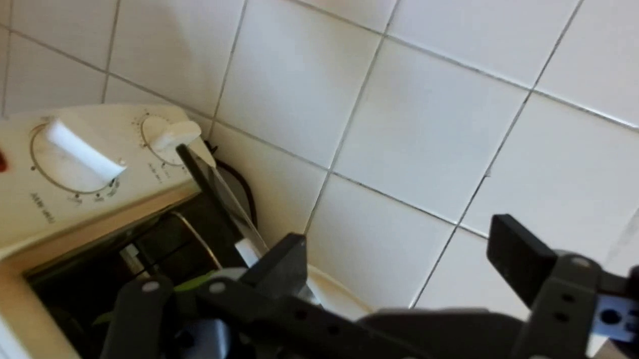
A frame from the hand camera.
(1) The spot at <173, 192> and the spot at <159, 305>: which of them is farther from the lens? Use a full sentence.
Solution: From the camera's viewpoint, the farther of the spot at <173, 192> and the spot at <159, 305> is the spot at <173, 192>.
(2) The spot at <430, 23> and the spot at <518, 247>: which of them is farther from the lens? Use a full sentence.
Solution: From the camera's viewpoint, the farther of the spot at <430, 23> and the spot at <518, 247> is the spot at <430, 23>.
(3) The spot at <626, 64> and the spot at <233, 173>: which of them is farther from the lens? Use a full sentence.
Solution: From the camera's viewpoint, the farther of the spot at <626, 64> and the spot at <233, 173> is the spot at <233, 173>.
